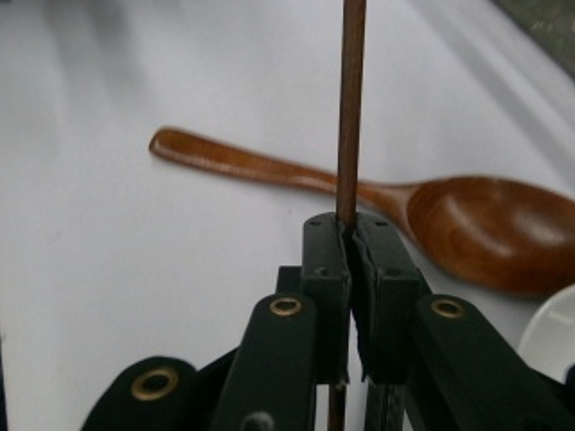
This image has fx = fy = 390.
**Pixel 327,162 is further than pixel 410,374 by how much? Reply in plain English.**
Depth difference is 93 mm.

**Work out how far pixel 40,320 is from the camera's viewpoint. Reply in plain English.**
That's 164 mm.

**Guess how far pixel 248,74 is from the lens. Reply in plain English.**
Maybe 194 mm.

**For this image, is the camera closer to pixel 311,239 or not, when compared with pixel 281,202?**
Yep

**please estimate depth for pixel 103,275
Reply in plain English.**
Approximately 166 mm.

